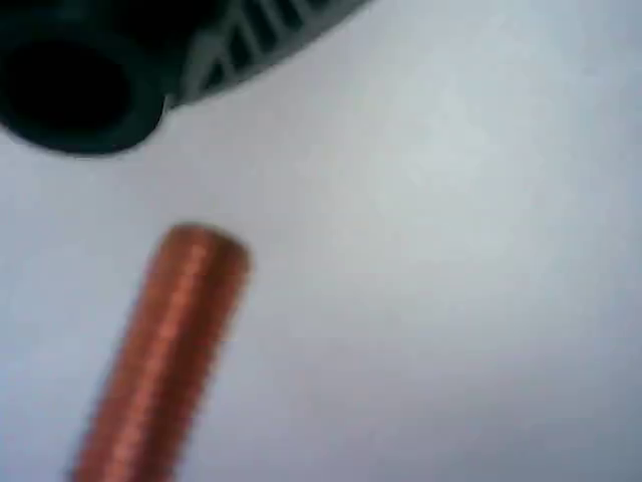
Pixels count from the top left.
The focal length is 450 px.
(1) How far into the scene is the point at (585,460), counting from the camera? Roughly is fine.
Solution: 19 cm, roughly.
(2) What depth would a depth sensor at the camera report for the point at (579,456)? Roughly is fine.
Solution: Looks like 19 cm.
